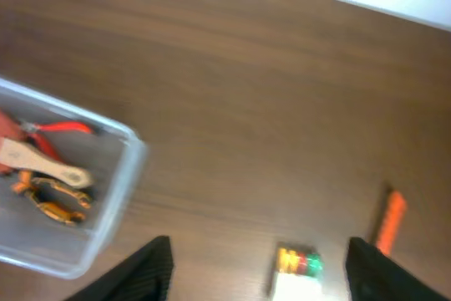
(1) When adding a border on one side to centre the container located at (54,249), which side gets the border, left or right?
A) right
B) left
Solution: B) left
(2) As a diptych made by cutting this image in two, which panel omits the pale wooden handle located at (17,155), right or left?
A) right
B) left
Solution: A) right
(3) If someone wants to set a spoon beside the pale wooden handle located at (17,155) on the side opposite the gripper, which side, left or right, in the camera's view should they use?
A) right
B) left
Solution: B) left
